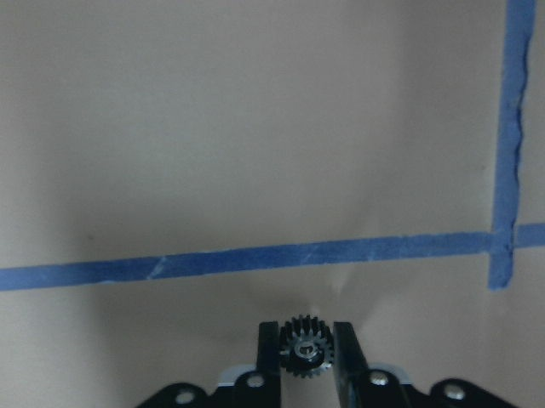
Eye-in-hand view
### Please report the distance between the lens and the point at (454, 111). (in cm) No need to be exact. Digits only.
14

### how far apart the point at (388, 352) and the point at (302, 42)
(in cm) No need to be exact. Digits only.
13

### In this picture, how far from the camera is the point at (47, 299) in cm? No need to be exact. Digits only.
16

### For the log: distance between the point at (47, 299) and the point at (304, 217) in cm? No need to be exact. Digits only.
11

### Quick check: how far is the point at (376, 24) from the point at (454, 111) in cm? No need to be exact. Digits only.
4

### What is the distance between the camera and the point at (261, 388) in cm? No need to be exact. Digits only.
11

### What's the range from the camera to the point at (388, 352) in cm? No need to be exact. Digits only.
17

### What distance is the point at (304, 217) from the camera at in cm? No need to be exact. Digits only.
15

